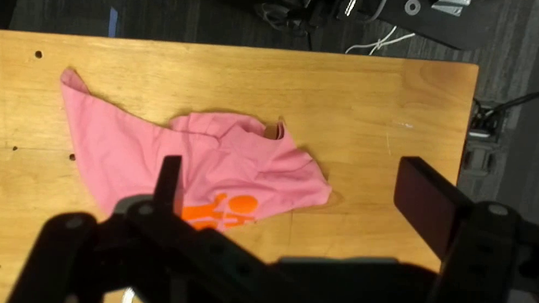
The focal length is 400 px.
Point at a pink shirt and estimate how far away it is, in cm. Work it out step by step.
Location: (251, 178)
Edges: (71, 137), (326, 201)
Apparent size = sqrt((326 - 71)^2 + (201 - 137)^2) = 263 px
Actual size: about 33.0 cm
Depth = focal length * actual size / apparent size = 400 * 33.0 / 263 = 50.2 cm
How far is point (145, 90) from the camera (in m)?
0.499
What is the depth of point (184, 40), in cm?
148.4
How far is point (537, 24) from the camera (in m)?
1.584
